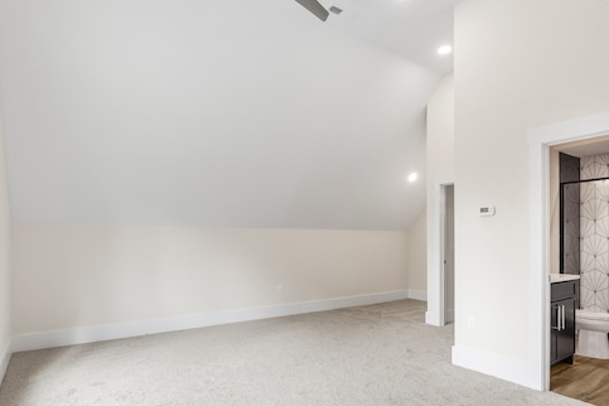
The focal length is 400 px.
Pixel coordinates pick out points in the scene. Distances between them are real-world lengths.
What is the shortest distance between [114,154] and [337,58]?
2.60 m

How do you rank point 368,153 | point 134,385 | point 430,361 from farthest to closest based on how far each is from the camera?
point 368,153 > point 430,361 > point 134,385

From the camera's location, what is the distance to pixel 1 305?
318 centimetres

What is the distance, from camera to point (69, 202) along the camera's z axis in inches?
162

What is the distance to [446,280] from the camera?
5.83m

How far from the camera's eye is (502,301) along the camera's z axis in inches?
136

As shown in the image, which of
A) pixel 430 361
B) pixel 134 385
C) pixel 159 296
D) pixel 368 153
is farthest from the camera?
pixel 368 153

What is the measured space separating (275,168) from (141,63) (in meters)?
2.06

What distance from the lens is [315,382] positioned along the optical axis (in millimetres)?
3160

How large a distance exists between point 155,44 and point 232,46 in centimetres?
70

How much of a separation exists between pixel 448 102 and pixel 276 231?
2961mm

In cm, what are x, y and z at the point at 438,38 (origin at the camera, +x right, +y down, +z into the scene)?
(145, -179, 458)

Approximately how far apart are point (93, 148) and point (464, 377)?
4054 mm

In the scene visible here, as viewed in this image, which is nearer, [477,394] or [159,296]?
[477,394]

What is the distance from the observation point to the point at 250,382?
3.13 meters

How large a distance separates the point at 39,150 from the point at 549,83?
4.49 metres

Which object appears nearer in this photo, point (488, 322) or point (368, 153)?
point (488, 322)

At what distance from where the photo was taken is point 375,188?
6.33 meters

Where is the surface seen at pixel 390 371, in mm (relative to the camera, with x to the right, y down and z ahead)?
(750, 1493, 3469)

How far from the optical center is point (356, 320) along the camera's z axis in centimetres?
551

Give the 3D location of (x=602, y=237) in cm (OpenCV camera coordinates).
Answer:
(361, 44, 508)

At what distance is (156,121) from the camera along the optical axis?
397cm

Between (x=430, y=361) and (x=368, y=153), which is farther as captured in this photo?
(x=368, y=153)
